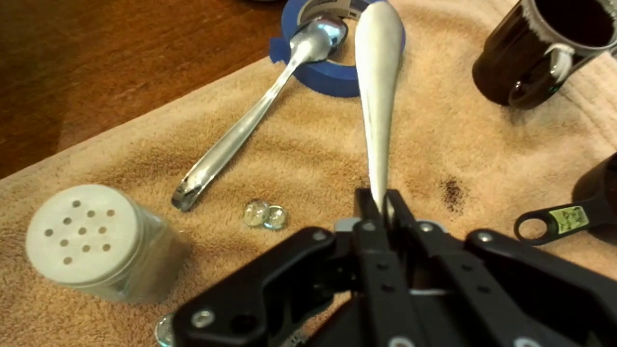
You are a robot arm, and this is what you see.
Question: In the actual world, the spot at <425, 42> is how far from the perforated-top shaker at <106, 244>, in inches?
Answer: 12.6

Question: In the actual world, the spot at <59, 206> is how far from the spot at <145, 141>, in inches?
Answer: 4.7

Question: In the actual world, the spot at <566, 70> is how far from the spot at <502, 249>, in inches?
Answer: 8.0

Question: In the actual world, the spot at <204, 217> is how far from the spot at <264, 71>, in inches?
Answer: 5.3

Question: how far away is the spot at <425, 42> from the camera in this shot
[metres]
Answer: 0.344

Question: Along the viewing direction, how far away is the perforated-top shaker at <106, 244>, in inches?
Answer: 5.5

